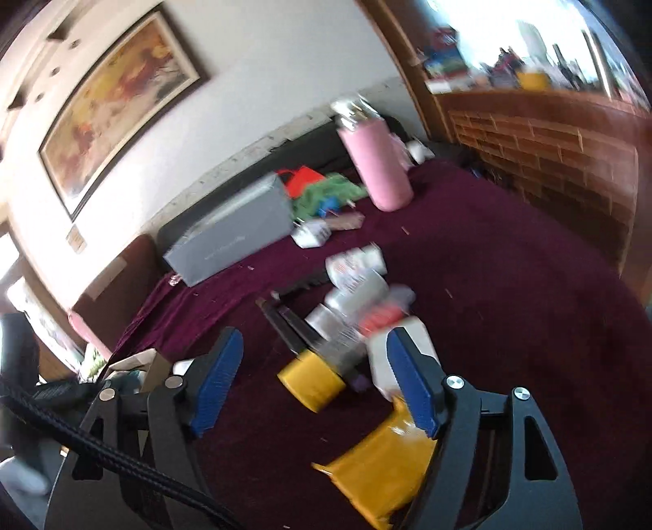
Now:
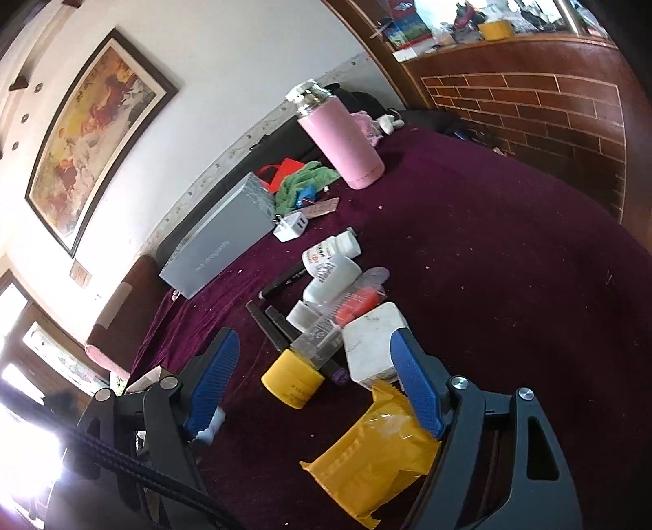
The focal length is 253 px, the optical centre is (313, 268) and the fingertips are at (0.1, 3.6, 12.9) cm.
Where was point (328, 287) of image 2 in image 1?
[356, 298]
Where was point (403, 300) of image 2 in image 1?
[429, 320]
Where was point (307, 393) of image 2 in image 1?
[327, 397]
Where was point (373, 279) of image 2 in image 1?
[399, 297]
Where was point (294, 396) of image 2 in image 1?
[314, 399]
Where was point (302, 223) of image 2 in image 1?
[325, 233]
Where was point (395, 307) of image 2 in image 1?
[422, 326]
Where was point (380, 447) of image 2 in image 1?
[403, 454]
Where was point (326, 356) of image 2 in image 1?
[350, 364]
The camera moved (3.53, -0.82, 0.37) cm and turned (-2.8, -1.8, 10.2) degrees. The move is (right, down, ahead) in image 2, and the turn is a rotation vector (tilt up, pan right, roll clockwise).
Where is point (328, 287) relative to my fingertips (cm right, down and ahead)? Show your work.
In image 1: (356, 298)
Lens distortion: small
Without the rotation = (356, 298) rotated by (2.8, 1.8, -10.2) degrees = (368, 277)
Parallax in x = 368 - 328 = 40 px
Pixels from centre = 368 - 313 = 55 px
Depth = (focal length * move right - pixels from centre * move ahead) / parallax = (253 * 3.53 - 55 * 0.37) / 40 = (893.09 - 20.35) / 40 = 872.74 / 40 = 21.8 cm
Right of the camera = (x - centre x) * depth / focal length = (328 - 313) * 21.8 / 253 = 1.3 cm
Down from the camera = (y - centre y) * depth / focal length = (287 - 268) * 21.8 / 253 = 1.6 cm
From the fingertips = (right, down, depth) - fingertips = (1.3, 1.6, 21.8) - (0.1, 3.6, 12.9) = (1.2, -2.0, 8.9) cm
Would the fingertips close on that exact spot? no
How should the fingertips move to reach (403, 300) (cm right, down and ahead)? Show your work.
In image 1: (429, 320)
Lens distortion: too large to triangulate
Depth ≈ 18.7 cm
Right of the camera ≈ 7.1 cm
Down from the camera ≈ 2.5 cm
From the fingertips = (right, down, depth) - fingertips = (7.1, 2.5, 18.7) - (0.1, 3.6, 12.9) = (7.0, -1.1, 5.8) cm
Would the fingertips close on that exact spot? no
